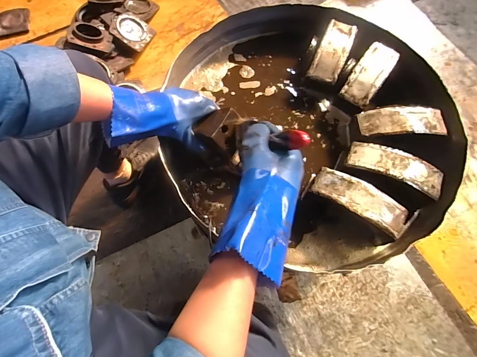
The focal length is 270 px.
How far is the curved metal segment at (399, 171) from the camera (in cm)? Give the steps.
Edge pixels: (349, 149), (441, 185)
Actual span: about 18.1 cm
Apparent span = sqrt((441 - 349)^2 + (185 - 149)^2) = 99 px
Distance = focal length * actual span / apparent span = 270 * 18.1 / 99 = 49.4 cm
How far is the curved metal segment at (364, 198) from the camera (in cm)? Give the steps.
Edge pixels: (316, 174), (406, 226)
Actual span: about 18.4 cm
Apparent span = sqrt((406 - 316)^2 + (226 - 174)^2) = 104 px
Distance = focal length * actual span / apparent span = 270 * 18.4 / 104 = 47.8 cm
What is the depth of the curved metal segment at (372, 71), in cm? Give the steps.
Edge pixels: (388, 47), (349, 102)
Actual span: about 14.6 cm
Apparent span = sqrt((388 - 349)^2 + (102 - 47)^2) = 67 px
Distance = focal length * actual span / apparent span = 270 * 14.6 / 67 = 58.8 cm
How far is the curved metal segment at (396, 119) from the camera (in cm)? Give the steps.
Edge pixels: (357, 122), (443, 119)
Actual span: about 17.0 cm
Apparent span = sqrt((443 - 357)^2 + (122 - 119)^2) = 86 px
Distance = focal length * actual span / apparent span = 270 * 17.0 / 86 = 53.4 cm
